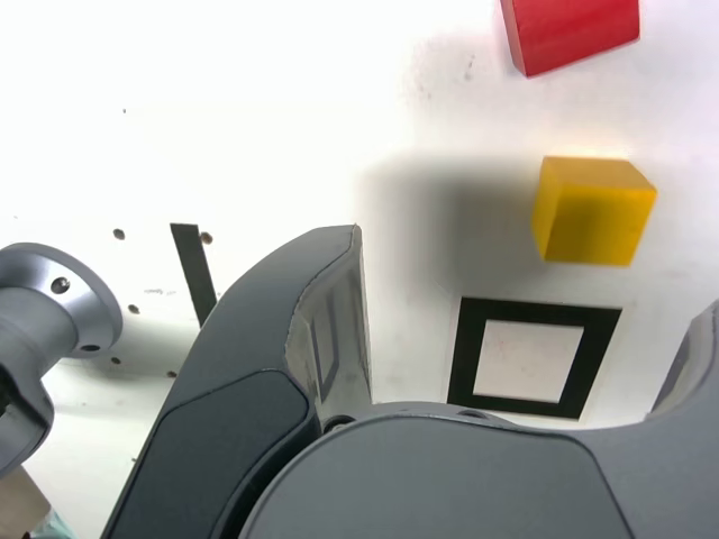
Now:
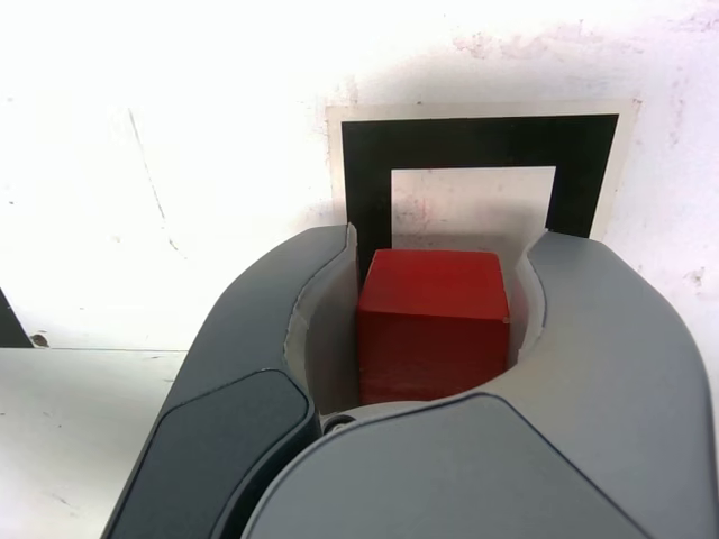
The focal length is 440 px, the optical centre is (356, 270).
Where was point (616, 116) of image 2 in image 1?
[620, 310]
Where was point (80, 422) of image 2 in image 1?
hidden
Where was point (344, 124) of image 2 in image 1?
[463, 297]
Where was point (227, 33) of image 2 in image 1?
[405, 251]
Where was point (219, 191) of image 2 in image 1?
[381, 320]
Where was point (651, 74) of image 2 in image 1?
[642, 292]
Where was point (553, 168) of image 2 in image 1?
[582, 328]
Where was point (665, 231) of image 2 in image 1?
[648, 366]
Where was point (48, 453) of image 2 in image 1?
hidden
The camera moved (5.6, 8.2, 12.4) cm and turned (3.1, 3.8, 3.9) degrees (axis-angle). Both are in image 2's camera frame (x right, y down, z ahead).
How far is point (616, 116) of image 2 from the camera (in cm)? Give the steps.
Same point in image 1: (620, 310)
Lens distortion: small
With the camera's turn undone = (620, 310) rotated by (-3.1, -3.8, -3.9) degrees = (586, 316)
Parallax in y = 316 - 116 = 200 px
Pixels from centre = 316 - 270 = 46 px
Depth = (focal length × move down - pixels from centre × move ahead) / parallax = (440 × 8.2 - 46 × 12.4) / 200 = (3608 - 570.4) / 200 = 3037.6 / 200 = 15.2 cm
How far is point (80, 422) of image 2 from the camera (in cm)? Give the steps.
Same point in image 1: hidden, so can't triangulate
Depth by eye ≈ 25.7 cm
